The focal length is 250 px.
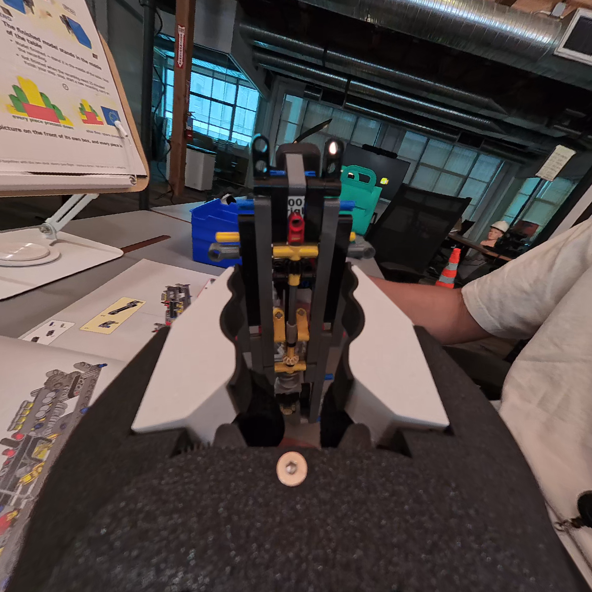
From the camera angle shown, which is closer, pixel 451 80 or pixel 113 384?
pixel 113 384

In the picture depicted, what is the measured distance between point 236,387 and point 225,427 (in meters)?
0.012

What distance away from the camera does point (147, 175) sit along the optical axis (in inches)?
17.58

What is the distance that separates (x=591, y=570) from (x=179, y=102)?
15.961 ft

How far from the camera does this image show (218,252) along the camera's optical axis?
12.3cm

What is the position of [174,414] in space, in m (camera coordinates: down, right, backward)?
(0.030, -0.031, -0.063)

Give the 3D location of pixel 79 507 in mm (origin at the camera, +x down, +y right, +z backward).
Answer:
(40, -42, -48)

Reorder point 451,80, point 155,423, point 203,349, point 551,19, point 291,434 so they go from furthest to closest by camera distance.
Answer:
point 451,80, point 551,19, point 291,434, point 203,349, point 155,423

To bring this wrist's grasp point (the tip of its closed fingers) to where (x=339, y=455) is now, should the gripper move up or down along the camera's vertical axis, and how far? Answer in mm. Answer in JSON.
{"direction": "down", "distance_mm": 48}

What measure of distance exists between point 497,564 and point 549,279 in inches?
16.60

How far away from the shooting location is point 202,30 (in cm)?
421.6

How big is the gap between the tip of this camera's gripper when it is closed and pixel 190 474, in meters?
0.117

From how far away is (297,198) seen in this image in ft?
0.360

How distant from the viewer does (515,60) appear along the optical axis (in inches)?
106.73

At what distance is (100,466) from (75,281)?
16.05 inches

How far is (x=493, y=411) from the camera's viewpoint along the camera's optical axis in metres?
0.064

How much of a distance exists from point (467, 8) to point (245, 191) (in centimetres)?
339.3

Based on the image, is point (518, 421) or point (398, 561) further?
point (518, 421)

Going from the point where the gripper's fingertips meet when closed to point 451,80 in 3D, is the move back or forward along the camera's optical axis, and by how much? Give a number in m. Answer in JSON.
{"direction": "forward", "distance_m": 3.857}

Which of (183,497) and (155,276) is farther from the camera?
(155,276)

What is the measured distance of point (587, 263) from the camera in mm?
303

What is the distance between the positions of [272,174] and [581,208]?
0.850 metres

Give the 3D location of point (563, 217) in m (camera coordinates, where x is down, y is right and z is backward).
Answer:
(-0.195, 0.660, -0.613)

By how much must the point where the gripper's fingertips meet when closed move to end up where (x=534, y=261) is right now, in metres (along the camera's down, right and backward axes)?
(-0.033, 0.333, -0.194)

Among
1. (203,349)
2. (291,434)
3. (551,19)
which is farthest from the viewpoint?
(551,19)

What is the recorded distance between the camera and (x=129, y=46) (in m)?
4.020

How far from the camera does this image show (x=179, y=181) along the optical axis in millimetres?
3900
